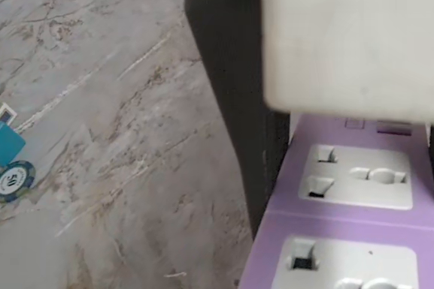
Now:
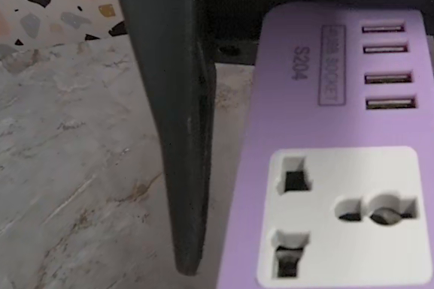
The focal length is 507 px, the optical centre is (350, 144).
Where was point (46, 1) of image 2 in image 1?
out of view
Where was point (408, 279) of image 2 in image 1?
moved
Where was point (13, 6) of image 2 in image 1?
out of view
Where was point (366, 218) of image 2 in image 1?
moved
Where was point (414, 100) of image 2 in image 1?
moved
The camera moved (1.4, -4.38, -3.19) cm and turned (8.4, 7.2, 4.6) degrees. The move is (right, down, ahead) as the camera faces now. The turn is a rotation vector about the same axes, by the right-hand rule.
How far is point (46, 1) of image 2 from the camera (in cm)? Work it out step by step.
Same point in image 1: out of view, so can't triangulate
Estimated depth ≈ 71.4 cm
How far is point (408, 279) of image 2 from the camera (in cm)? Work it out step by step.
Same point in image 1: it moved, so can't triangulate
Estimated depth ≈ 9.3 cm
